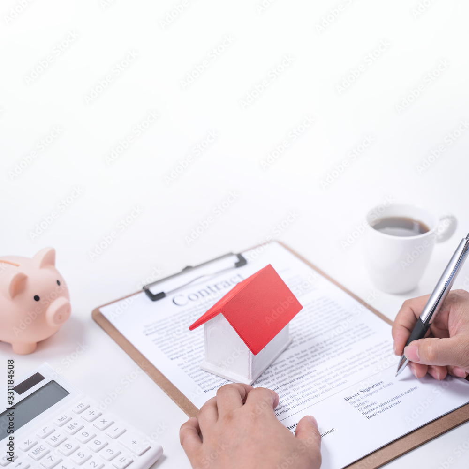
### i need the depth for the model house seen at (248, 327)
Depth: 62.2 cm.

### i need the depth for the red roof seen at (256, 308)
Depth: 63.4 cm.

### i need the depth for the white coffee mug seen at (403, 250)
Depth: 71.5 cm.

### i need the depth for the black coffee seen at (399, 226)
Depth: 74.5 cm.

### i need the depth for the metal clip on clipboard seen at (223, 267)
Depth: 78.1 cm.

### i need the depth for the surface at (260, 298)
Depth: 64.0 cm.

